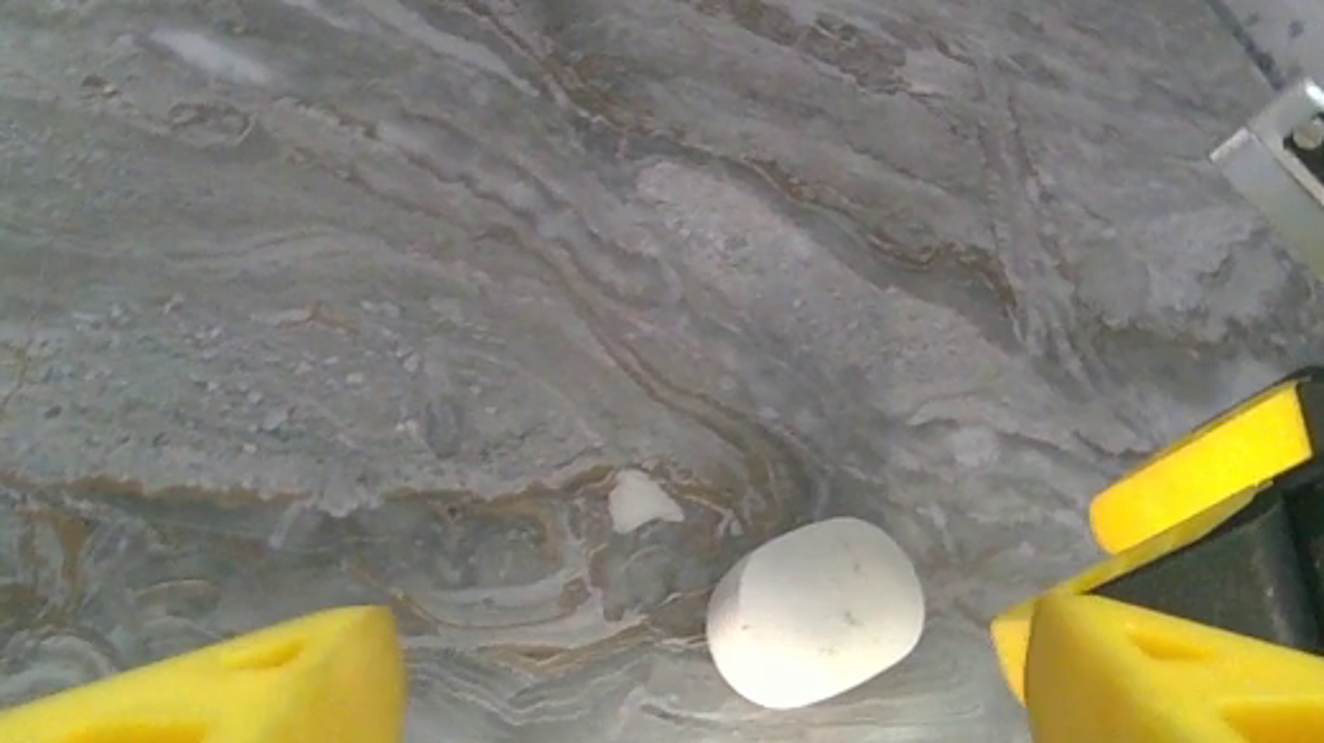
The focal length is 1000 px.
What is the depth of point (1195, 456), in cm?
25.6
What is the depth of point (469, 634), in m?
0.233
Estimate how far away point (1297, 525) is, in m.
0.159
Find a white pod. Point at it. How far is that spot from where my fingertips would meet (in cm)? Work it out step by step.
Where the fingertips would meet: at (708, 657), depth ≈ 9.3 cm
White pod: at (821, 609), depth ≈ 25.7 cm
Ahead = object depth − fingertip depth = 25.7 − 9.3 = 16.4 cm
Right of the fingertips ≈ 3.1 cm
Down from the fingertips ≈ 5.0 cm
Total distance = √(ahead² + right² + down²) = √(16.4² + 3.1² + 5.0²) = 17.4 cm
